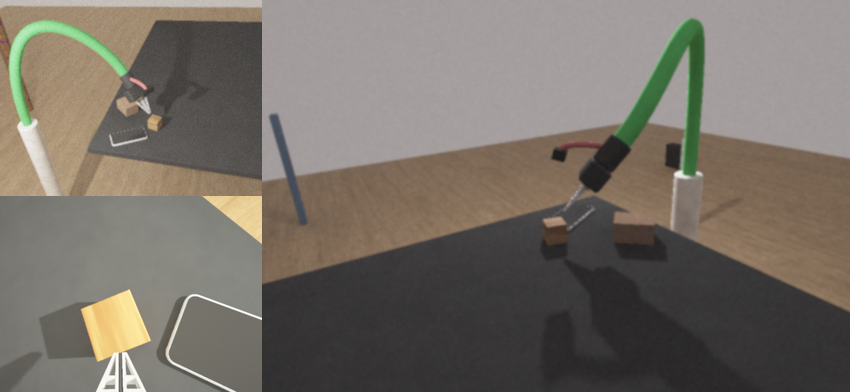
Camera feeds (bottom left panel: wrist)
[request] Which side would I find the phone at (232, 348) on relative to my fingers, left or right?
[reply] right
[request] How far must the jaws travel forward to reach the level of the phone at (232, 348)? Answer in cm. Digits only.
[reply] 4
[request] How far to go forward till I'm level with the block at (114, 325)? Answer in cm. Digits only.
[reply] 3
